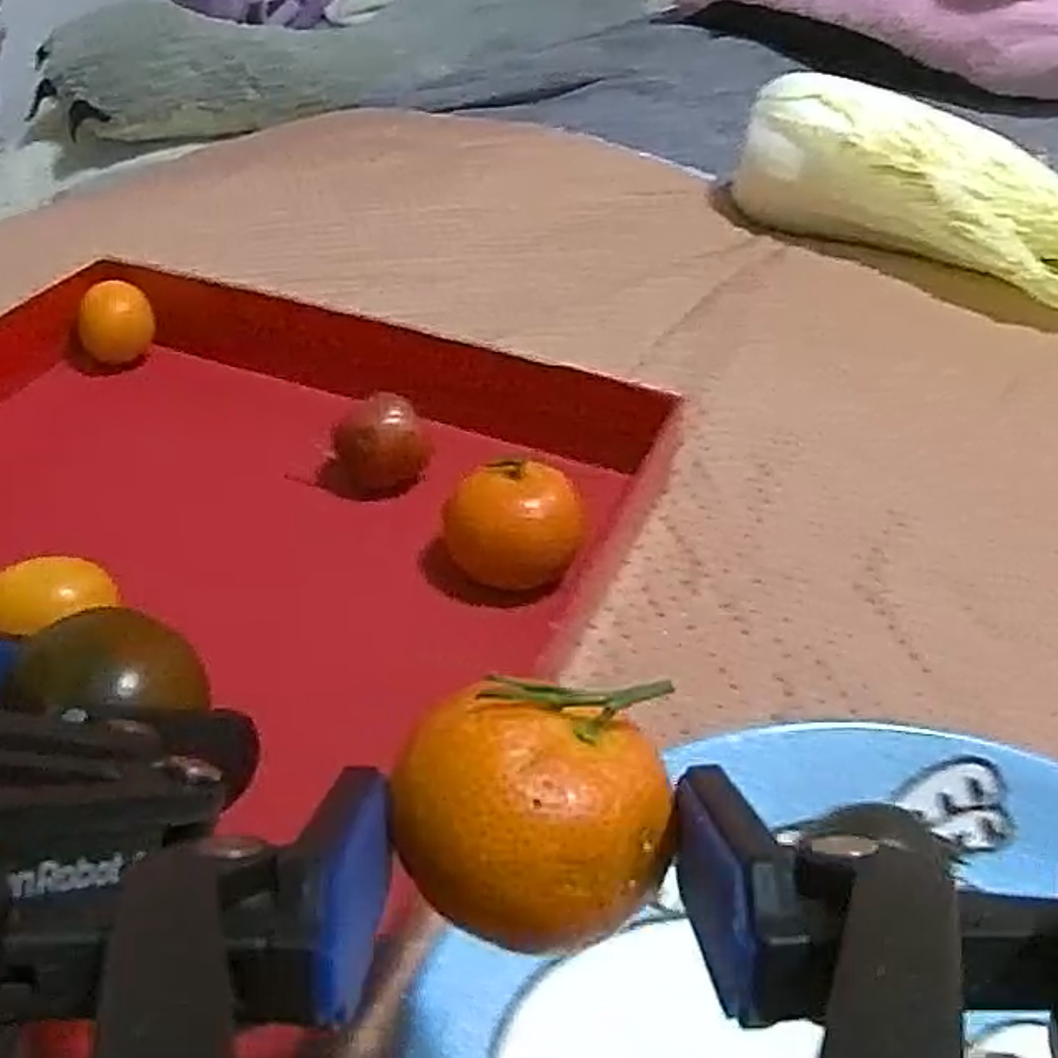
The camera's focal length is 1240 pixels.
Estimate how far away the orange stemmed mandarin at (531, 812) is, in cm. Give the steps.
Actual size ≈ 3.3 cm
Edge pixels: (531, 681), (531, 952)
Size in the image = 952 - 681 = 271 px
Depth = focal length · actual size / size in the image = 1240 · 3.3 / 271 = 15.1 cm
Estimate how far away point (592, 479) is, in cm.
42.1
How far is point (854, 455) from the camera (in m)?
0.433
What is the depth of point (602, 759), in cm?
14.2
